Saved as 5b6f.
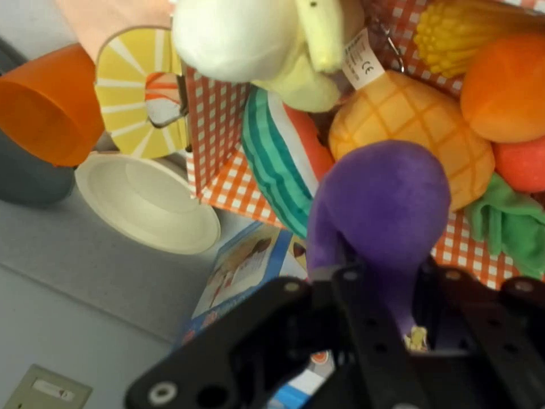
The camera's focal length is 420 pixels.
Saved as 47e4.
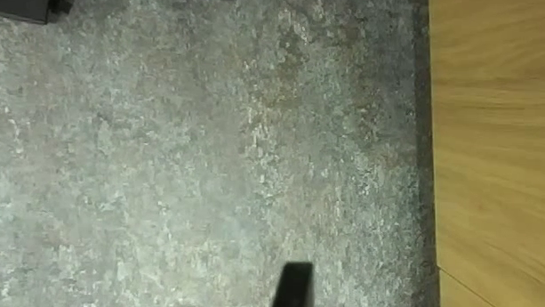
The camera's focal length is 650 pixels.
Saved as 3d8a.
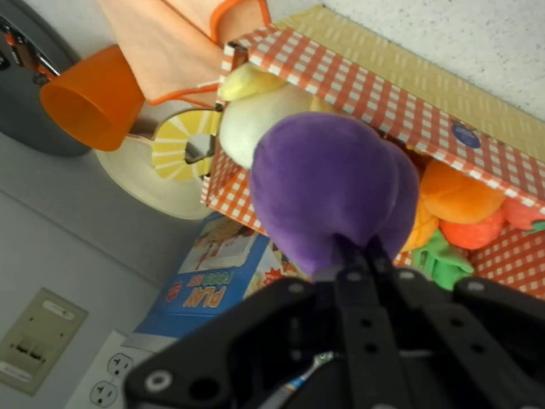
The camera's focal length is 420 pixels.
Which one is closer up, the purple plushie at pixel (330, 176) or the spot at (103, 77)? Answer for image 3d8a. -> The purple plushie at pixel (330, 176)
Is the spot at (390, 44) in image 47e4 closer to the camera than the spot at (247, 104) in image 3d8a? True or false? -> False
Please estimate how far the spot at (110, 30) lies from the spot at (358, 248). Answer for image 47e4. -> 43.0 cm
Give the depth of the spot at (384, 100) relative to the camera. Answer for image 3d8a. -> 22.2 cm
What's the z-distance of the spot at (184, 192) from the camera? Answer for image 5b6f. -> 45.0 cm
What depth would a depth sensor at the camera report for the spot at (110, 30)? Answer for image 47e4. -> 84.3 cm
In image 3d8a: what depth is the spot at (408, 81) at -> 24.8 cm
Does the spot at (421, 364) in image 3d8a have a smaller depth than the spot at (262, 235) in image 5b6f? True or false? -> True
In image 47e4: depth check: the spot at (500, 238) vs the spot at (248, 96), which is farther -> The spot at (248, 96)
